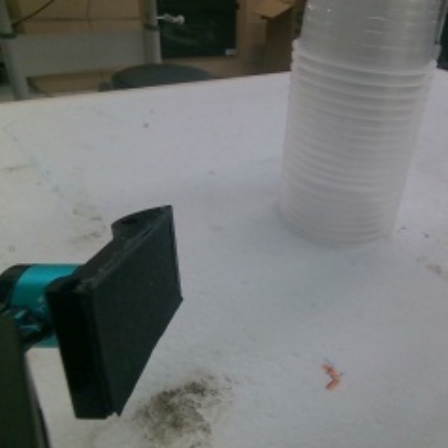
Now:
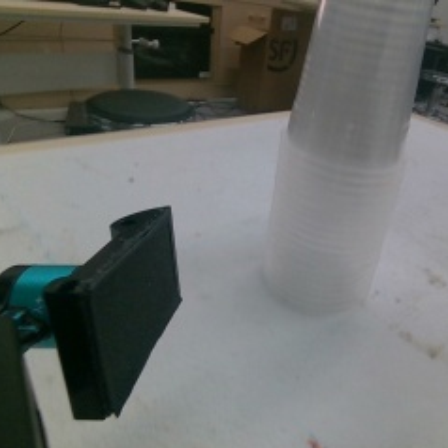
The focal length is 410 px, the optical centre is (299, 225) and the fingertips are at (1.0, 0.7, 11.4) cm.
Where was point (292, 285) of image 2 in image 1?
[309, 219]
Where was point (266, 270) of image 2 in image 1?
[282, 205]
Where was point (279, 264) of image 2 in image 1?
[295, 200]
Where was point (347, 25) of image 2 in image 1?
out of view
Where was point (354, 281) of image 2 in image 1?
[377, 216]
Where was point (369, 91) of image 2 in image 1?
out of view
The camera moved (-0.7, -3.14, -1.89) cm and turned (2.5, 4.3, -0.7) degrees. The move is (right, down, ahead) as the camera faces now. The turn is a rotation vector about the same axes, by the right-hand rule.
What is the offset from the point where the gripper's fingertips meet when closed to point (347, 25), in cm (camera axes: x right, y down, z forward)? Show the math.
In image 1: out of view, so can't triangulate
Depth: about 17.5 cm
Right of the camera = (x - centre x) * depth / focal length = (347 - 299) * 17.5 / 410 = 2.0 cm
Down from the camera = (y - centre y) * depth / focal length = (25 - 225) * 17.5 / 410 = -8.5 cm
From the fingertips = (right, down, depth) - fingertips = (2.0, -8.5, 17.5) - (1.0, 0.7, 11.4) = (1.0, -9.2, 6.1) cm
Would closing now pinch that exact spot? no
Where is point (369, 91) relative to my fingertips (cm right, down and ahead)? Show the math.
In image 1: out of view, so can't triangulate
Depth: about 18.4 cm
Right of the camera = (x - centre x) * depth / focal length = (369 - 299) * 18.4 / 410 = 3.1 cm
Down from the camera = (y - centre y) * depth / focal length = (91 - 225) * 18.4 / 410 = -6.0 cm
From the fingertips = (right, down, depth) - fingertips = (3.1, -6.0, 18.4) - (1.0, 0.7, 11.4) = (2.1, -6.7, 7.0) cm
Would closing now pinch that exact spot? no
